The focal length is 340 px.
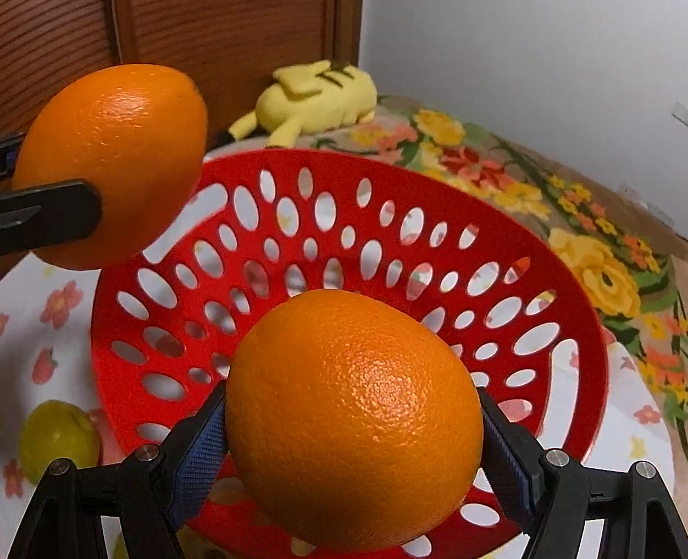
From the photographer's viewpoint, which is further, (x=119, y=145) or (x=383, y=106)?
(x=383, y=106)

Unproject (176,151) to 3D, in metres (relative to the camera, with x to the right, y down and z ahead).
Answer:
(-0.055, -0.042, 0.095)

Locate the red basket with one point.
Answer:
(576, 369)

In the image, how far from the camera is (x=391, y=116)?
3.513 feet

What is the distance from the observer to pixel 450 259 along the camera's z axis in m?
0.223

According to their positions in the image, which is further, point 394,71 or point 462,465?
point 394,71

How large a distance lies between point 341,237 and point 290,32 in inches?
37.50

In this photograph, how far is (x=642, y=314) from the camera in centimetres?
60.1

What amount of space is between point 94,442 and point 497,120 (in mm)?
2114

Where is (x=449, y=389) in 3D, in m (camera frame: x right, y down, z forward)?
(0.028, 0.029, 0.082)

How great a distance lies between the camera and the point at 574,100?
4.231ft

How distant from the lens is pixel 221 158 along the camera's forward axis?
7.74 inches

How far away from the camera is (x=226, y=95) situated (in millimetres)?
805

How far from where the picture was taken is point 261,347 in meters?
0.089

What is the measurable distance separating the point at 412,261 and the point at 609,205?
1102mm

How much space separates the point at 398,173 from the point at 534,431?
0.182m

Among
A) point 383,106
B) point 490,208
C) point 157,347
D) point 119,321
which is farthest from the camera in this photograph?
point 383,106

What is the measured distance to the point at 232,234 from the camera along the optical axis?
0.733 feet
